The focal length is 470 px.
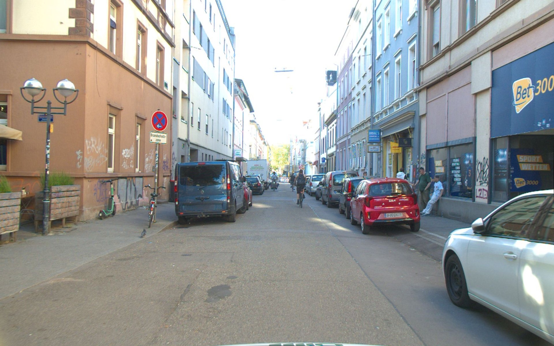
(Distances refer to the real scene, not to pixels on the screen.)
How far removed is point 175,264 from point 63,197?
599cm

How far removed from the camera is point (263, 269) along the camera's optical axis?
7404mm

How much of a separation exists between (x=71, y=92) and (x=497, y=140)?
37.9ft

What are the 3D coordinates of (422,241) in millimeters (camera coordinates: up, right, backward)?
(-1655, 3453, -11407)

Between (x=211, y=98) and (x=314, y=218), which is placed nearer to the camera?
(x=314, y=218)

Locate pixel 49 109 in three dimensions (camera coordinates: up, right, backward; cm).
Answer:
(168, -672, -1350)

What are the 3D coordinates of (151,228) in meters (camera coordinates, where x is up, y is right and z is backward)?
(-1.58, -3.69, -13.19)

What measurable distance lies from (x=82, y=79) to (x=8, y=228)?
526 centimetres

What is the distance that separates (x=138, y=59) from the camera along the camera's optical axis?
61.8ft

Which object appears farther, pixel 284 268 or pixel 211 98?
pixel 211 98

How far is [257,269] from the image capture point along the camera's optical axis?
7.48 m

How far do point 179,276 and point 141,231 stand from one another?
246 inches

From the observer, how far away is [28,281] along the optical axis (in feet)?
20.9

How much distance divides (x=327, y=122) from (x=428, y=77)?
3996cm

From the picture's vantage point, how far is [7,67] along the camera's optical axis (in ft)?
44.1

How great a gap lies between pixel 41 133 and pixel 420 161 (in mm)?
14785

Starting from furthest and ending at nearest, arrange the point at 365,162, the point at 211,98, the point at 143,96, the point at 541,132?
the point at 211,98 > the point at 365,162 > the point at 143,96 > the point at 541,132

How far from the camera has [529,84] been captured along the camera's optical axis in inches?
451

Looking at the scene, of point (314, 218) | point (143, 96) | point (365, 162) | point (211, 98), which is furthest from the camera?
point (211, 98)

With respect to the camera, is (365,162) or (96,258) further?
(365,162)

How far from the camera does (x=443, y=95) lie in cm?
1732

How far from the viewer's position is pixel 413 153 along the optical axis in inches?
841

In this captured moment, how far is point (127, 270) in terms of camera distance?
23.6 ft
